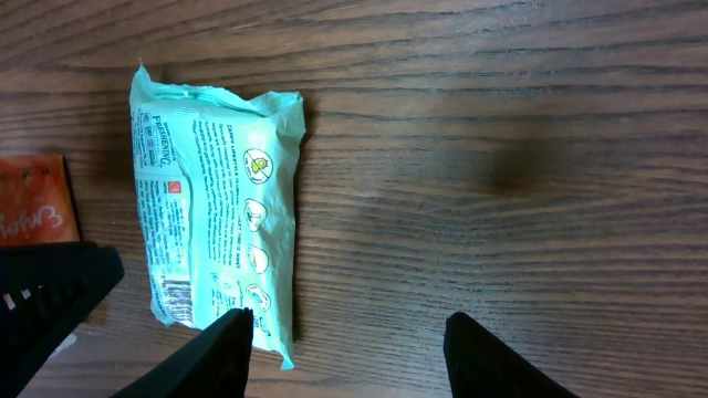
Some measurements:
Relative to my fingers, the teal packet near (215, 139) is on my left.
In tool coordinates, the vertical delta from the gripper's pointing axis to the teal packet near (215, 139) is 36 millimetres up.
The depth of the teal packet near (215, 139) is 131 millimetres.
